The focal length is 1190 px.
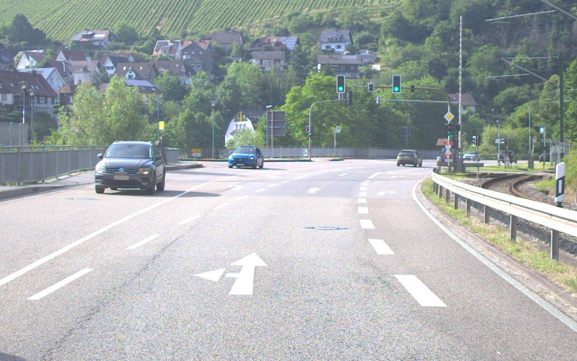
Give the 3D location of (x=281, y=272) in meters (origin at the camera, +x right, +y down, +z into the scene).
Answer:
(-0.08, 1.15, 14.86)

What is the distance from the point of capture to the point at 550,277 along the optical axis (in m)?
14.2

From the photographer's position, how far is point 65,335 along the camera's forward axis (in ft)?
31.6

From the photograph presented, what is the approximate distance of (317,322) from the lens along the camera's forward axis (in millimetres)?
10657

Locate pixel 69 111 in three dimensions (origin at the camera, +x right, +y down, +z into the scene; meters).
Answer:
(-12.25, -3.82, 66.19)

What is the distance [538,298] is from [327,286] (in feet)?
7.76

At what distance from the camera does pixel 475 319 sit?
11.0 m

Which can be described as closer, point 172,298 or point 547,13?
point 172,298

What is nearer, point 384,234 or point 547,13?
point 384,234

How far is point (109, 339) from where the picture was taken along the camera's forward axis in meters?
9.49

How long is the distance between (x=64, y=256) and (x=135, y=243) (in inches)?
101

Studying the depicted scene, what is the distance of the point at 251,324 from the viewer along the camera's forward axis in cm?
1054

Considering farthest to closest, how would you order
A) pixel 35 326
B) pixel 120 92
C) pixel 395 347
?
1. pixel 120 92
2. pixel 35 326
3. pixel 395 347

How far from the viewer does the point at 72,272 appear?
1440 centimetres

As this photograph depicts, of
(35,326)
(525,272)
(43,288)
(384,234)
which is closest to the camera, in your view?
(35,326)

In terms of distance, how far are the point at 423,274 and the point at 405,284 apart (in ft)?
3.54

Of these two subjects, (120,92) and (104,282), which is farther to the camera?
(120,92)

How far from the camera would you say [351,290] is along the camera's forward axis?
42.9ft

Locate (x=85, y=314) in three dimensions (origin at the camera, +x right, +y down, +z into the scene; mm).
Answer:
(-1882, 1227, 10982)

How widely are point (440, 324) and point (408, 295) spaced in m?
1.91

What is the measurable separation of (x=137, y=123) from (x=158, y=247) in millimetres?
46298

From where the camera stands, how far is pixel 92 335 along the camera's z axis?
9.65m

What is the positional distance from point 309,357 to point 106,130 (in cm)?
5587
